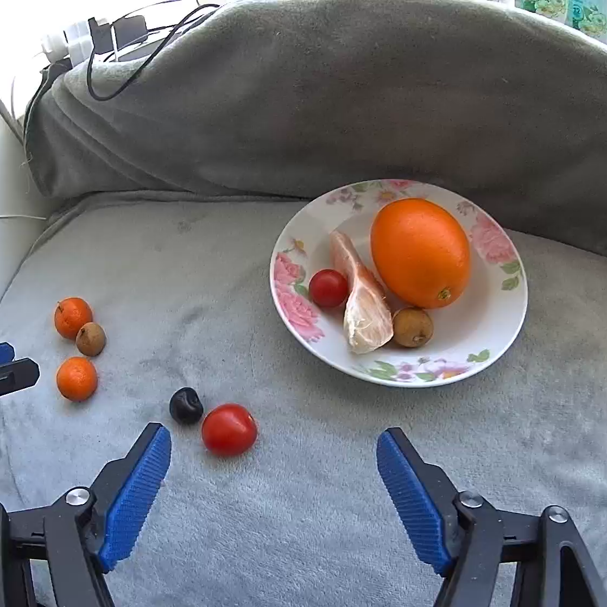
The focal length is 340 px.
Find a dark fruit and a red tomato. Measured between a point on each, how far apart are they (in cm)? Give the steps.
Dark fruit: at (186, 404), depth ≈ 20.8 cm
Red tomato: at (229, 429), depth ≈ 18.6 cm
Offset across the image ≈ 3.2 cm
Depth offset = 20.8 - 18.6 = 2.2 cm
Total distance = √(offset across the image² + depth offset²) = √(3.2² + 2.2²) = 3.9 cm
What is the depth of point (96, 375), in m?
0.251
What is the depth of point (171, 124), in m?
0.248
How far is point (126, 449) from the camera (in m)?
0.216
